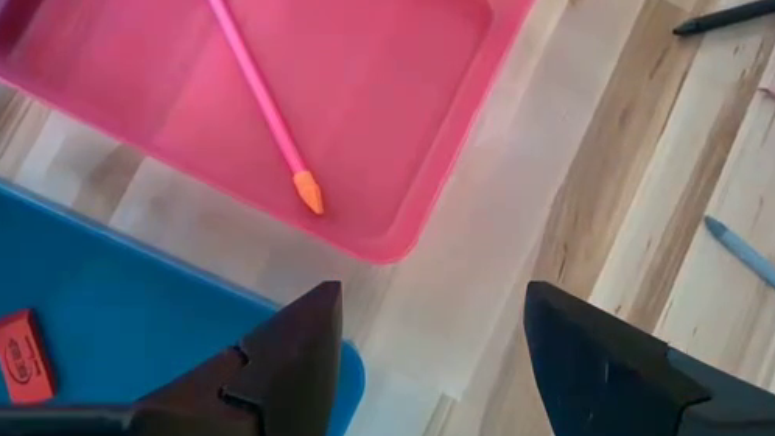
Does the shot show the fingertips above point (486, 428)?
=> Yes.
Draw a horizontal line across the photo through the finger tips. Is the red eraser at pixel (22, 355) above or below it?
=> In the photo, the red eraser at pixel (22, 355) is below the finger tips.
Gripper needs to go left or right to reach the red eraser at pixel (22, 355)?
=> Should be left.
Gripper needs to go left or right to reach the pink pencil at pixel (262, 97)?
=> Should be left.
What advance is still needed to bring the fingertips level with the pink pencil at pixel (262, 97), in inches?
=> Estimated 7.8 in.
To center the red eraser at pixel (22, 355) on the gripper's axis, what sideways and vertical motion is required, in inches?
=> It's 8.2 in left and 4.0 in down in the gripper's frame.
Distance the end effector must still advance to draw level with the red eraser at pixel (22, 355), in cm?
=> Roughly 12.6 cm ahead of the tips.
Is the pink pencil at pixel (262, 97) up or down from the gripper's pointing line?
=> Go up.
